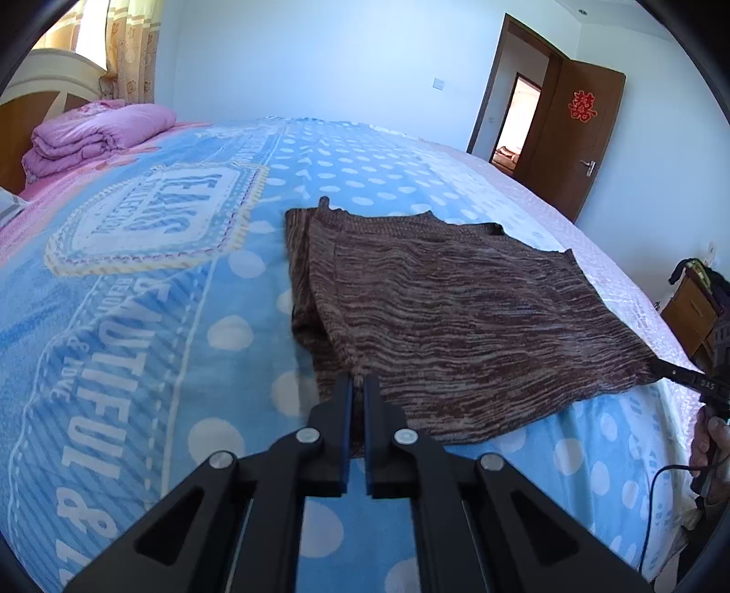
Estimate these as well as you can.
- camera proximity the surface at x=500, y=392 vs the surface at x=251, y=449: The surface at x=251, y=449.
- depth reading for the surface at x=212, y=324: 165 mm.
- the surface at x=368, y=290 distance to camera: 198 mm.
- est. distance the surface at x=368, y=290 to the surface at x=251, y=449: 129 mm.
- distance from camera to the surface at x=158, y=122: 644 mm.
- the surface at x=160, y=169 camera depth: 363 mm.
- camera-to-surface at x=410, y=161 distance: 625 mm.
- Distance (the surface at x=158, y=122, the surface at x=160, y=169): 636 mm.
